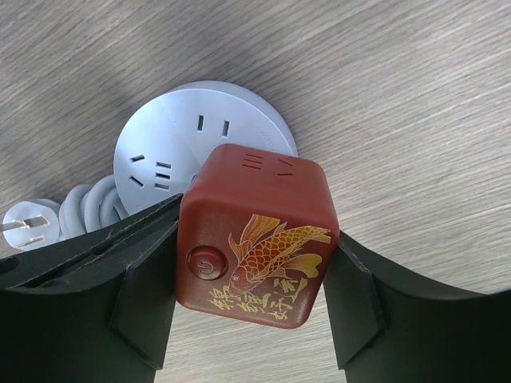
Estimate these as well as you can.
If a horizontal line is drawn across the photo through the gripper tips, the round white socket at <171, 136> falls above it.
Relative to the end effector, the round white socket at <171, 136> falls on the left.
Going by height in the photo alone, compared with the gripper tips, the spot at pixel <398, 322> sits lower.
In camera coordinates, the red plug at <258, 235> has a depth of 0.11 meters.
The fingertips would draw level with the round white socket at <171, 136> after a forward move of 0.04 meters.
